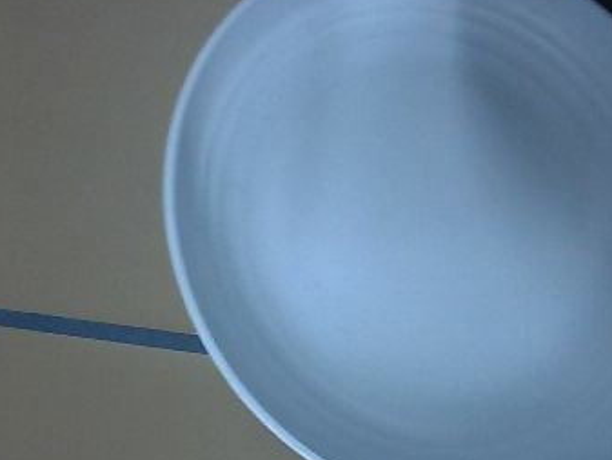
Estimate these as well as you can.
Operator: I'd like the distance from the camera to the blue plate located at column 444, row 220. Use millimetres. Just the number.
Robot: 351
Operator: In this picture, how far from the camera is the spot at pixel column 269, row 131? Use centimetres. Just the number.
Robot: 34
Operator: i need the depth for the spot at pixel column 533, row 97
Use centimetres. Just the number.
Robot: 33
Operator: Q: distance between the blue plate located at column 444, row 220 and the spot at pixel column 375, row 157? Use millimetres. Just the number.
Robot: 39
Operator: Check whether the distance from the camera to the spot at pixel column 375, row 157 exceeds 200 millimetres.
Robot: Yes.
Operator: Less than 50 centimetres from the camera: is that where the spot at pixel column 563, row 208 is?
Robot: Yes.
